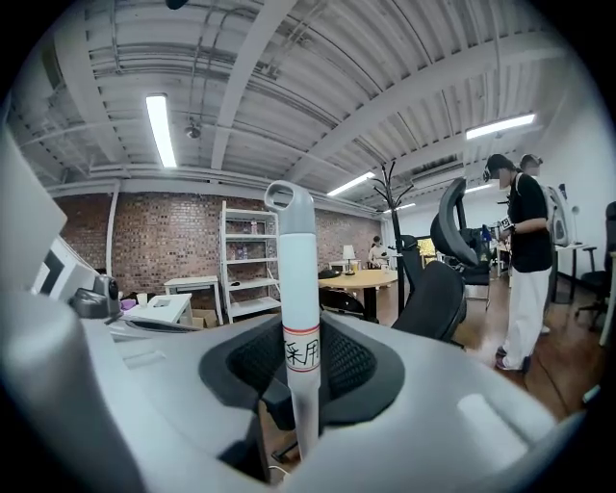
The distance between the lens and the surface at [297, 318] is 7 centimeters.
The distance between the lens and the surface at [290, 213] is 7 centimeters.
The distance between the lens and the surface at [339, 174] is 343 centimeters.
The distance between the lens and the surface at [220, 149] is 172 centimeters.
